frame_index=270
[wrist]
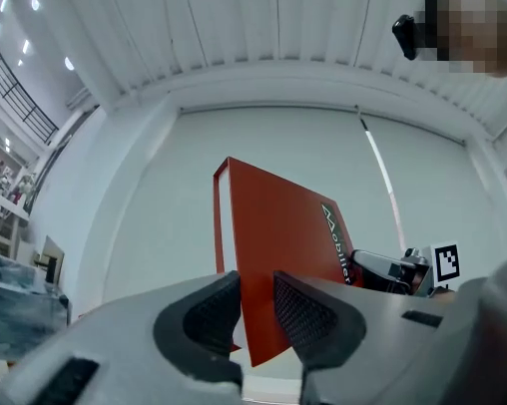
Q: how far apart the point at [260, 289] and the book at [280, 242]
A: 1.7in or so.
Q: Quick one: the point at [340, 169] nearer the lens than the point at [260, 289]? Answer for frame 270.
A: No
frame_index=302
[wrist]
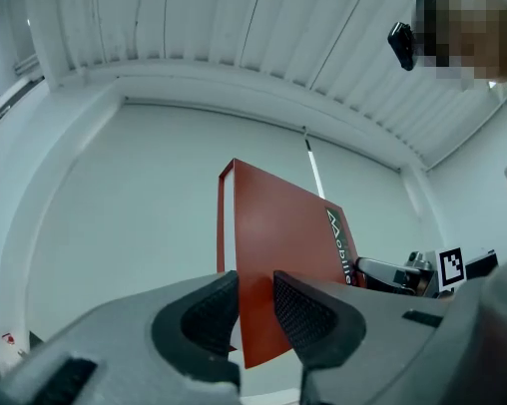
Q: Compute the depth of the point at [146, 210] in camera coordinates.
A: 25.5in from the camera.
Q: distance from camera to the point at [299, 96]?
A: 45.6in.
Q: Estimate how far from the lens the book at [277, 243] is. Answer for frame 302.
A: Depth: 4.9in.
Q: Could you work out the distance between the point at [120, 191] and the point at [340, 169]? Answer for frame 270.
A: About 56.6in.
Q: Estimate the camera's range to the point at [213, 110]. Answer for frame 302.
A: Estimated at 44.4in.
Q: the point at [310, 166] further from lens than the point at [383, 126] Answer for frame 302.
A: No
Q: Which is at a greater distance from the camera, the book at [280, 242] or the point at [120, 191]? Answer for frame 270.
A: The point at [120, 191], I'd say.
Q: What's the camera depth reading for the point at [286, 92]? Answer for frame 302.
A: That's 44.3in.
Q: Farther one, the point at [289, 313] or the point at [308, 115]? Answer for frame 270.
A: That would be the point at [308, 115].
